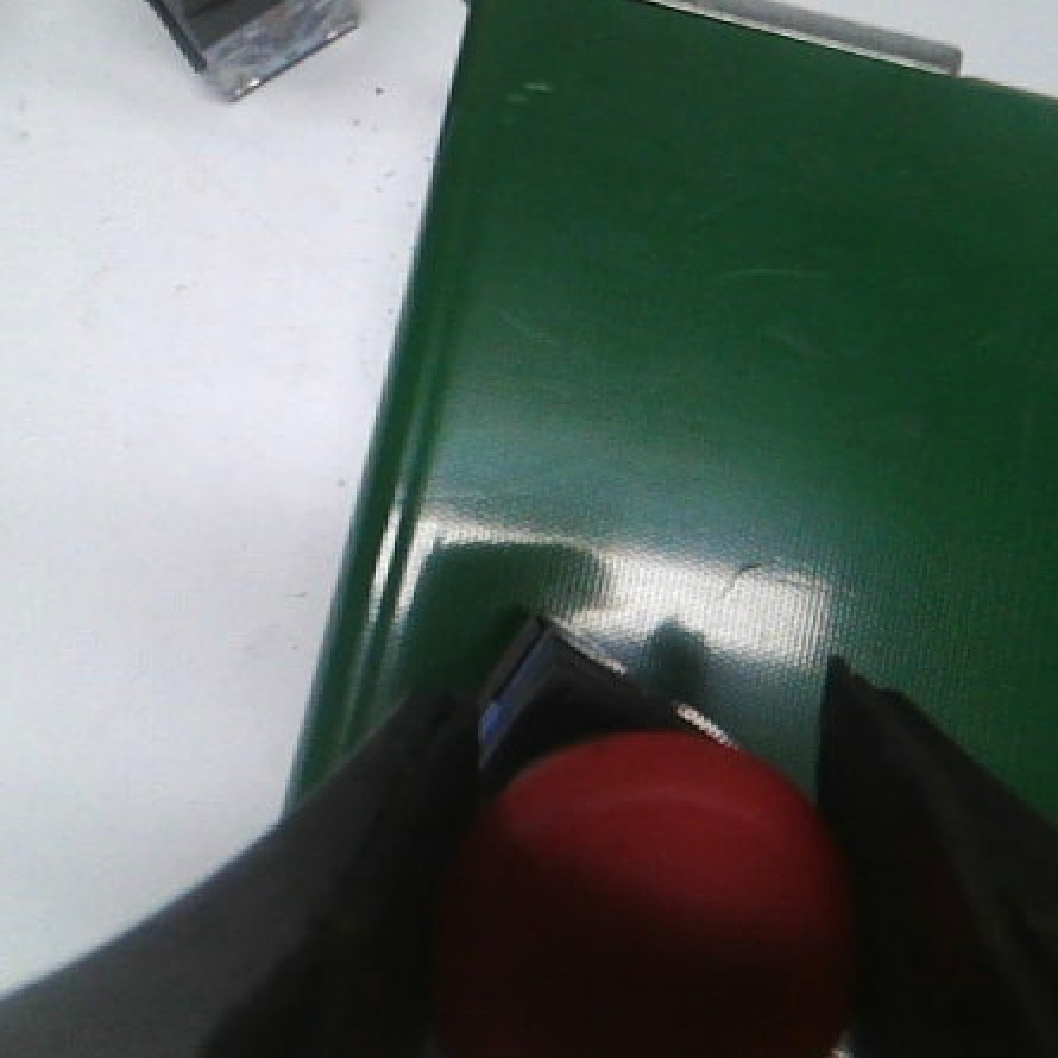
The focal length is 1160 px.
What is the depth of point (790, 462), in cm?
18.4
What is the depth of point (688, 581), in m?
0.180
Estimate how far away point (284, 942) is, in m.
0.074
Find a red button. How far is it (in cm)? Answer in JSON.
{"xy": [650, 937], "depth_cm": 10.1}
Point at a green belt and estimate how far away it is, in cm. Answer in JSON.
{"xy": [954, 412], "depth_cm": 18.7}
